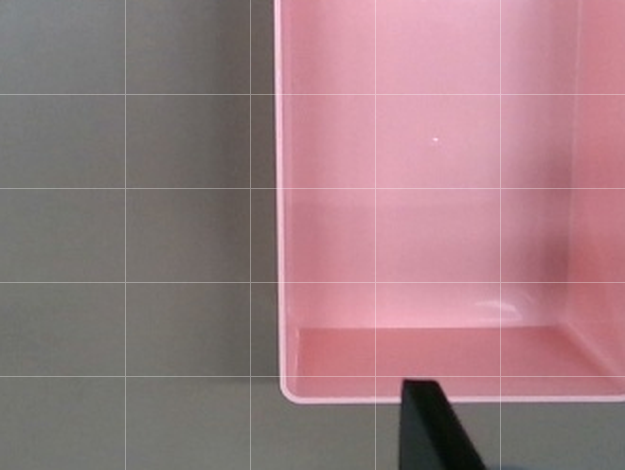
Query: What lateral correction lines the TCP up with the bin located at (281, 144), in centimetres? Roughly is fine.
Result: right: 4
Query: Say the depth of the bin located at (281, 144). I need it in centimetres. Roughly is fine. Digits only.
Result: 47
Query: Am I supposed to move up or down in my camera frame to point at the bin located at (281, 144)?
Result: up
